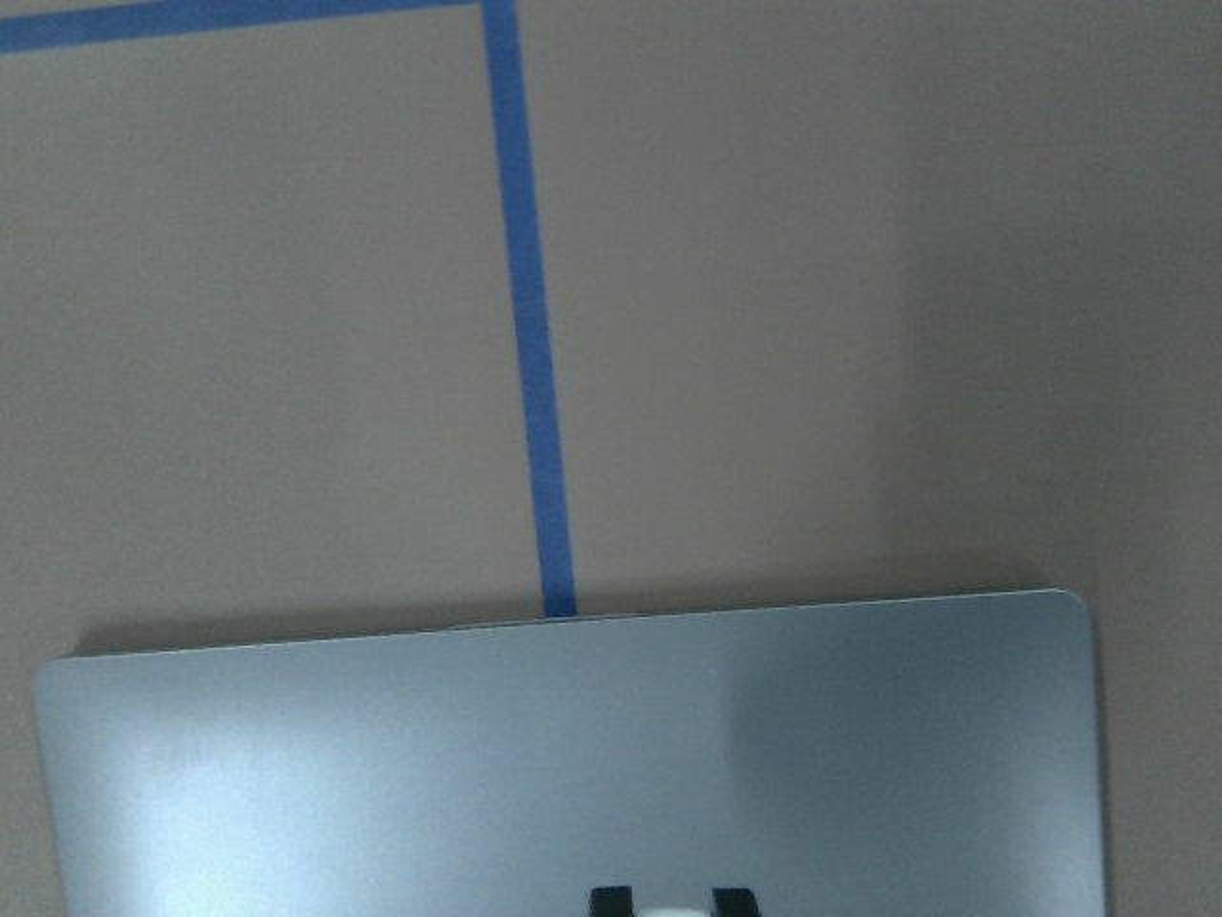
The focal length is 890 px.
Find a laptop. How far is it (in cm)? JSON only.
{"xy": [860, 759], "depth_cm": 25.8}
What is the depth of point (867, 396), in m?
0.26
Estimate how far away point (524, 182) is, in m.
0.26
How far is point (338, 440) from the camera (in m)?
0.27
